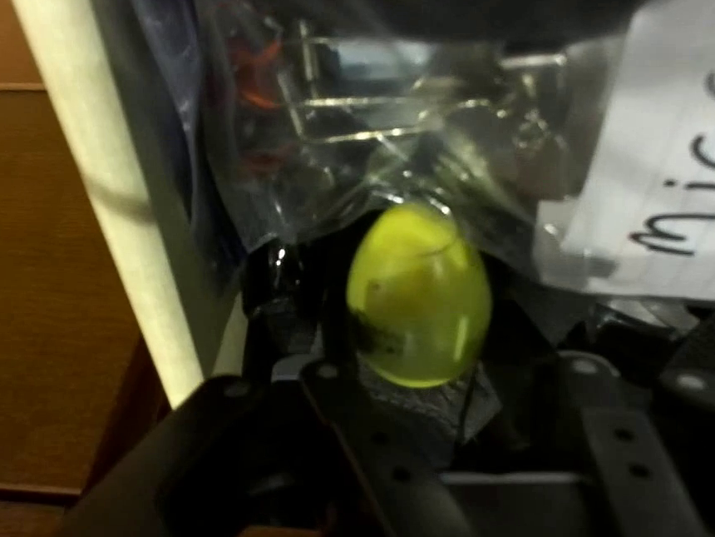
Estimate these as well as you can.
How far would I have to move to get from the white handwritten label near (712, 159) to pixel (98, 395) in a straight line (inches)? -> 6.8
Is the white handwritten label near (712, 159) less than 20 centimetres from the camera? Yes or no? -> Yes.
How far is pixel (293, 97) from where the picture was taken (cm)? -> 12.5
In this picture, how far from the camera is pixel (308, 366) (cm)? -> 12.7
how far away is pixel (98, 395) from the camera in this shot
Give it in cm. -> 18.7
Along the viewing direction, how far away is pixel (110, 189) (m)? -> 0.110
